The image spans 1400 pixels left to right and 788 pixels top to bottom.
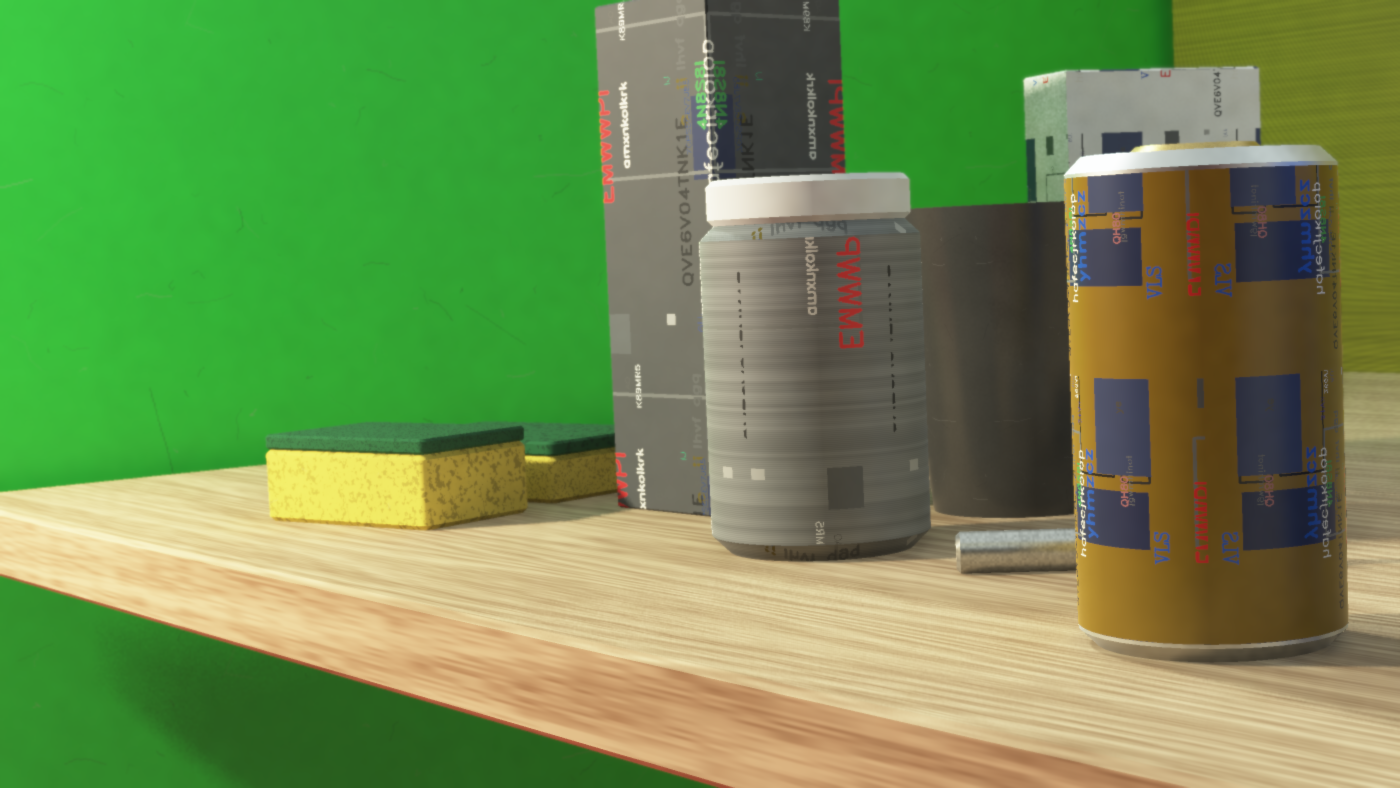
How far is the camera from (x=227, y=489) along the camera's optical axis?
1.01 m

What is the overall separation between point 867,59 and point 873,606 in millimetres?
821

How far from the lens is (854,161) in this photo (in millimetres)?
1381

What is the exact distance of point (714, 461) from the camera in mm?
720

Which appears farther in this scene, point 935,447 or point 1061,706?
point 935,447

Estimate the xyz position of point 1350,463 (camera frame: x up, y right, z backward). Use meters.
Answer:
(-0.029, 0.275, -0.913)

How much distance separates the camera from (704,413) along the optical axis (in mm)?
826

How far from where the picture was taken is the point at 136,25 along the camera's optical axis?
43.13 inches

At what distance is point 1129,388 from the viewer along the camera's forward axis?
515 millimetres

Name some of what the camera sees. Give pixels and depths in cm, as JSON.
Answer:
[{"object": "can", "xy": [1207, 401], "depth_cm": 50.6}, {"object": "jar", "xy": [814, 367], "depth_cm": 69.3}]

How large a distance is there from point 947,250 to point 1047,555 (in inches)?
6.26

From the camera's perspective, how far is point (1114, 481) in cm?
52.1

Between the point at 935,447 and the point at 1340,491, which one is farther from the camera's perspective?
the point at 935,447

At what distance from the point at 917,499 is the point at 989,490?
0.271 feet

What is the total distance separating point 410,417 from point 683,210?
1.342ft

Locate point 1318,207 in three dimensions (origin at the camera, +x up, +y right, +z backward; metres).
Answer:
(0.044, 0.147, -0.511)

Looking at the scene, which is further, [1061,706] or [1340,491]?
[1340,491]

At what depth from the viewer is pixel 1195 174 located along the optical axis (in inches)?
19.80
